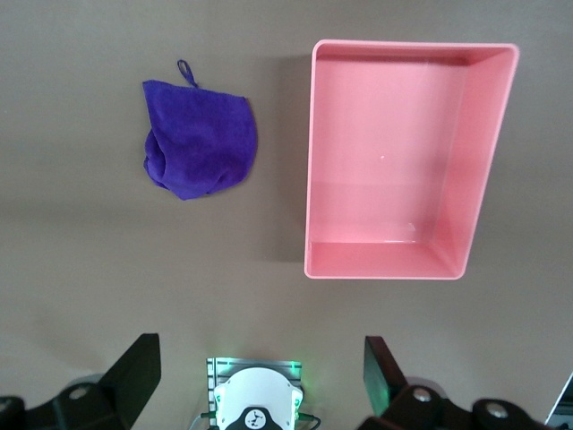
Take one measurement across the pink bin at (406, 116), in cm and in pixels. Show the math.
True span ~ 25.3 cm
Opposite edges: (309, 157), (490, 163)
Span in pixels = sqrt((490 - 309)**2 + (163 - 157)**2) = 181 px
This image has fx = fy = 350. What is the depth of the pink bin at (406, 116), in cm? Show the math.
Depth = focal length * true span / span in pixels = 350 * 25.3 / 181 = 48.9 cm
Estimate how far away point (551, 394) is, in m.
0.747
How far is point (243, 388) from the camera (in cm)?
68.0
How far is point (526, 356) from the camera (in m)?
0.706
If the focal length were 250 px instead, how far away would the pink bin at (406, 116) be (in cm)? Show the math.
Depth = focal length * true span / span in pixels = 250 * 25.3 / 181 = 34.9 cm
